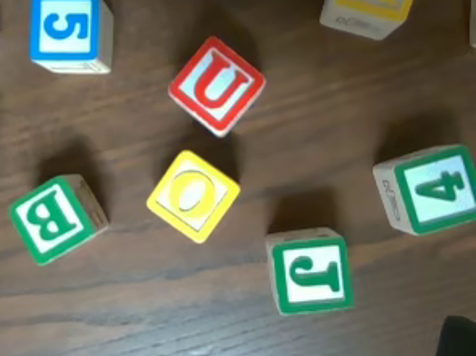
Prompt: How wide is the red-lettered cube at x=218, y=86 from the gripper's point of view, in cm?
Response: 3.0 cm

